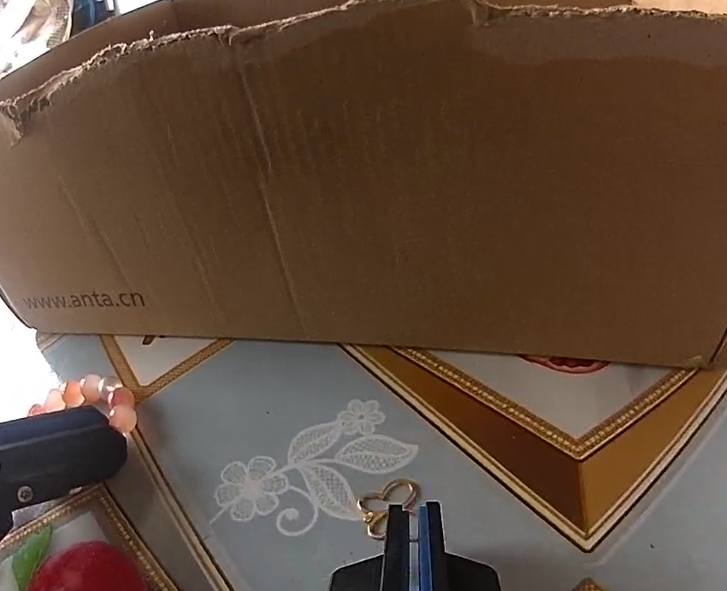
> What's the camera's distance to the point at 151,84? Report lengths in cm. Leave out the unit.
10.3
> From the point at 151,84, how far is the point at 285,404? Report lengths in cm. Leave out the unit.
10.3
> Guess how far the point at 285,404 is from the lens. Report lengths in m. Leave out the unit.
0.162
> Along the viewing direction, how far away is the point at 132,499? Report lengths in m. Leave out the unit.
0.142
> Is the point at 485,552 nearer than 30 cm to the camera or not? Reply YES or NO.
YES.
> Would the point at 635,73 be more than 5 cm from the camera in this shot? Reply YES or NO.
YES.
